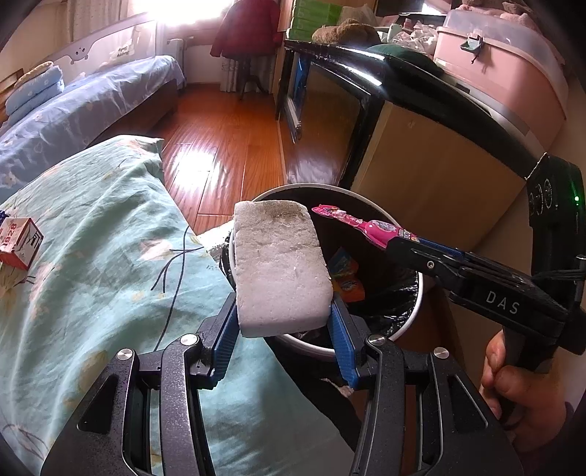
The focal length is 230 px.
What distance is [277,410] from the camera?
99mm

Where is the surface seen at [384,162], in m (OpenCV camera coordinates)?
(0.143, -0.109, 0.280)

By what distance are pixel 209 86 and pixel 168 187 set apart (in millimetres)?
1909

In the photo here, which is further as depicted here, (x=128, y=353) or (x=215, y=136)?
(x=215, y=136)

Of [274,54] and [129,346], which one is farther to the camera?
[274,54]

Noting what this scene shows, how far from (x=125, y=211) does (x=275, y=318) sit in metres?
0.178

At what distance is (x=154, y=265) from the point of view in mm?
147

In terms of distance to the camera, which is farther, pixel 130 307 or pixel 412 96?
pixel 412 96

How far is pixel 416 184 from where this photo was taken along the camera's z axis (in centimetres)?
30.9

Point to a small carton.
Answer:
[19,242]

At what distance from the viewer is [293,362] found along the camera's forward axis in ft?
0.503

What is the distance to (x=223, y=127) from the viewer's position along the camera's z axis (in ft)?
4.530

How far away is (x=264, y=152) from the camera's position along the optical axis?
3.979 feet

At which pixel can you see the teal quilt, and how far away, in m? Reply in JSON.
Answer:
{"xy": [103, 256], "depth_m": 0.146}

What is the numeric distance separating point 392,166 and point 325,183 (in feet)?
0.514

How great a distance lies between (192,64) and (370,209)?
266.0cm

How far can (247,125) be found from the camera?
56.42 inches

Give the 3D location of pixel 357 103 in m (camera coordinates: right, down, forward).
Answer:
(0.104, -0.191, 0.261)

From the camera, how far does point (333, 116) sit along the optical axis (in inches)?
13.90
